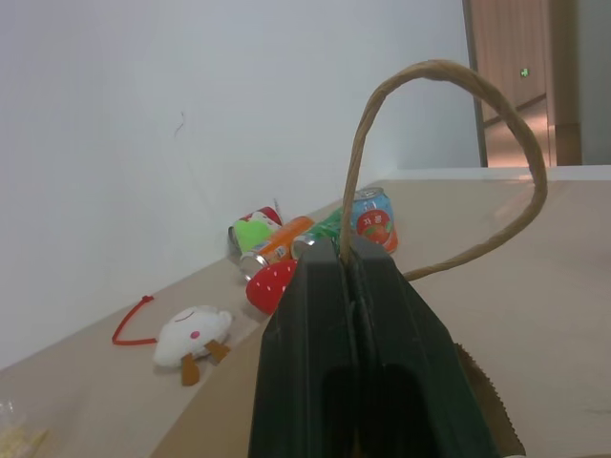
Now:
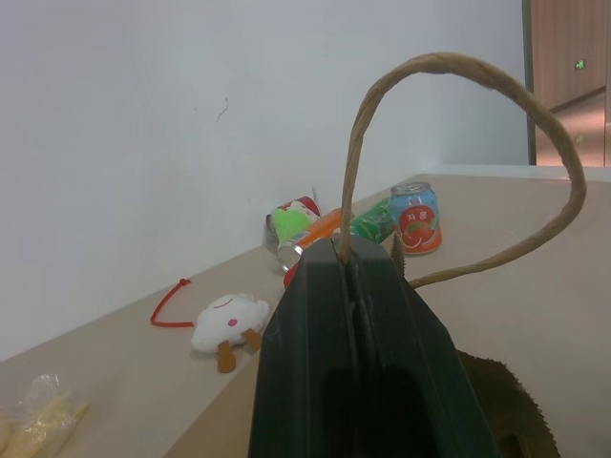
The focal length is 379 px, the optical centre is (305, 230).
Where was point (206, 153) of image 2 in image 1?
[164, 167]
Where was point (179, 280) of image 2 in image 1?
[141, 297]
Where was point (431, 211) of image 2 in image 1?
[386, 215]
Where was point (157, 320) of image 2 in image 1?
[118, 338]
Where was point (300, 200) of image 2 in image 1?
[261, 211]
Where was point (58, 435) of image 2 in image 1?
out of view
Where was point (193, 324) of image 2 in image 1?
[155, 340]
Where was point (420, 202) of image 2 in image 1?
[375, 207]
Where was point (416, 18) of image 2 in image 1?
[367, 32]
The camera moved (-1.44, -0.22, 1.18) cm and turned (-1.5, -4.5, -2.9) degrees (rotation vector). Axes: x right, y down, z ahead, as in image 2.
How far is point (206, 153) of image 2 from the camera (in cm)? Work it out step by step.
Same point in image 1: (164, 167)
Lens distortion: small
Corrected for the turn = (164, 167) rotated by (1.5, 4.5, 2.9) degrees = (200, 152)
Disparity in x = 200 − 206 = -6 px, too small to triangulate
Depth ≈ 64.0 cm
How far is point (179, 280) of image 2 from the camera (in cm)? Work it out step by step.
Same point in image 1: (141, 297)
Lens distortion: small
Corrected for the turn = (141, 297) rotated by (1.5, 4.5, 2.9) degrees = (173, 278)
Disparity in x = 173 − 179 = -6 px, too small to triangulate
Depth ≈ 64.0 cm
